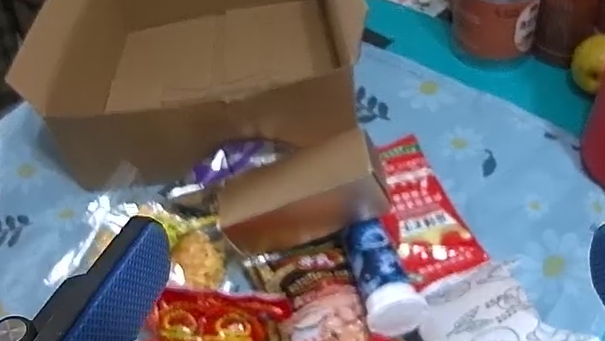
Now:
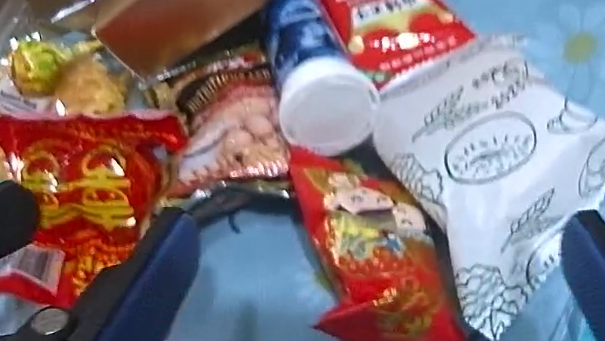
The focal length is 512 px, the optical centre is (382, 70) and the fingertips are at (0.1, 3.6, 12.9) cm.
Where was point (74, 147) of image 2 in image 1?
[207, 311]
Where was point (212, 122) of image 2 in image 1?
[314, 307]
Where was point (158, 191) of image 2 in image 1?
out of view
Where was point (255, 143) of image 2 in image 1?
[345, 326]
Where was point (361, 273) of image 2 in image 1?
out of view
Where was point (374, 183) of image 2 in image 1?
out of view
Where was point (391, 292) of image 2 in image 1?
out of view
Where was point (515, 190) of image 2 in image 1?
out of view
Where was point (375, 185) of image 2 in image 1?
out of view
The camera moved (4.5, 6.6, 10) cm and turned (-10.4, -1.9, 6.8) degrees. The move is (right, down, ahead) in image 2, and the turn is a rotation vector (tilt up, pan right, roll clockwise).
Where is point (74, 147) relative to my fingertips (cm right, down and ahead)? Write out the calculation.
In image 1: (207, 311)
Lens distortion: too large to triangulate
Depth ≈ 17.0 cm
Right of the camera ≈ -11.9 cm
Down from the camera ≈ 3.0 cm
From the fingertips = (right, down, depth) - fingertips = (-11.9, 3.0, 17.0) - (0.1, 3.6, 12.9) = (-12.0, -0.6, 4.1) cm
Would closing now pinch that exact spot? no
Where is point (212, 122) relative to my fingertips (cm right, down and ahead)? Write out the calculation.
In image 1: (314, 307)
Lens distortion: large, but it has little effect on this depth
Corrected for the turn = (314, 307) rotated by (10.4, 1.9, -6.8) degrees = (356, 206)
Shift in x = 356 - 212 = 144 px
Pixels from centre = 356 - 382 = -26 px
Depth = (focal length · move right - pixels from centre · move ahead) / shift = (512 · 4.5 - (-26) · 10) / 144 = (2304 - (-260)) / 144 = 2564 / 144 = 17.8 cm
Right of the camera ≈ -6.2 cm
Down from the camera ≈ 1.9 cm
From the fingertips = (right, down, depth) - fingertips = (-6.2, 1.9, 17.8) - (0.1, 3.6, 12.9) = (-6.3, -1.7, 4.9) cm
Would closing now pinch that exact spot? no
